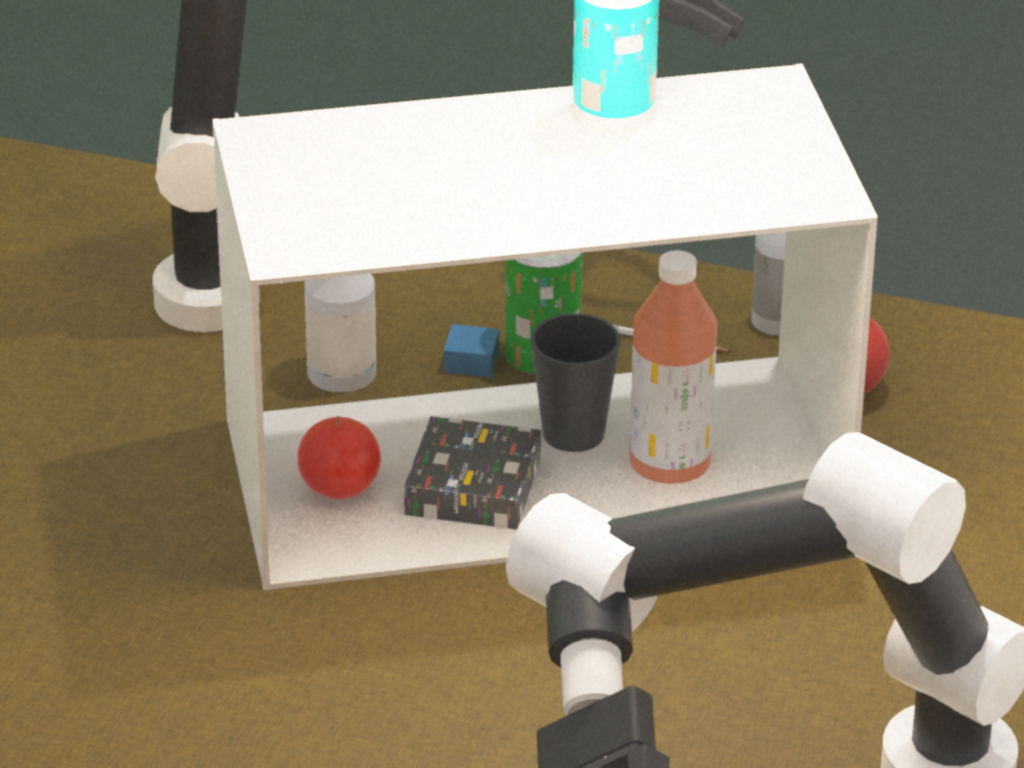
The block located at x=471, y=350 is at a depth of 11 feet.
The camera sees the surface at x=174, y=152 at a depth of 10 feet.
Relative to the camera, the bottle located at x=341, y=332 sits at a depth of 10 feet.
Looking through the camera, the cup located at x=574, y=378 is about 10 feet away.
